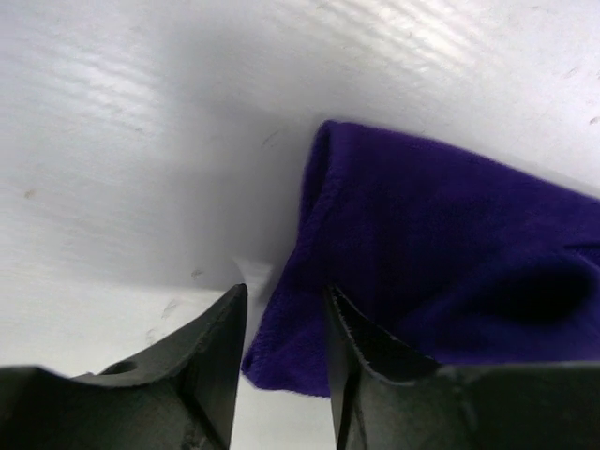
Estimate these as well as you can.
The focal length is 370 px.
Input: How much is the distance from the spot at pixel (511, 265) to the spot at pixel (302, 415), in inches? Just the number.
Output: 5.8
Input: How much is the distance from the spot at pixel (389, 366) to the spot at pixel (582, 163), in inches? Just the number.
Output: 5.4
Input: How much is the distance from the spot at pixel (565, 159) to the spot at pixel (532, 34), in inches? Just the number.
Output: 2.2
Input: Judge whether the spot at pixel (511, 265) lies more than 3.3 in away from the camera. (Y/N)
Output: Y
